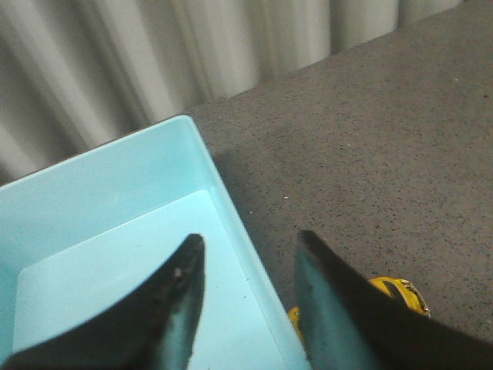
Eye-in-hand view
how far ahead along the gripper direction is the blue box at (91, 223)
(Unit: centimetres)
25.2cm
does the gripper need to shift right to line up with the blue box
No
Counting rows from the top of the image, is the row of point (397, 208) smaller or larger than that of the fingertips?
Smaller
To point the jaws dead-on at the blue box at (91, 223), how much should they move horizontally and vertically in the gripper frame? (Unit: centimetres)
15.5cm to the left, 11.6cm down
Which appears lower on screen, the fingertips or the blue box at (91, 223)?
The fingertips
